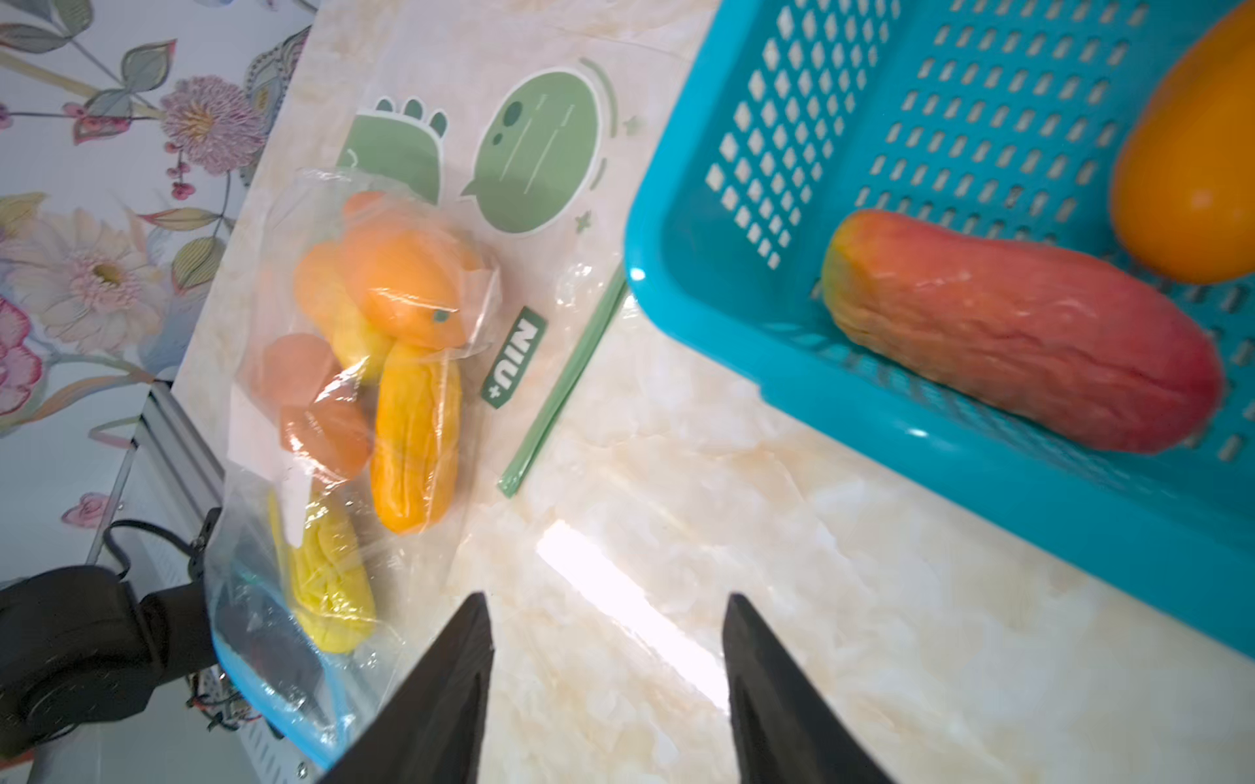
Input: How long is the yellow mango at 420,385 from one end to the other?
Output: 10.3 centimeters
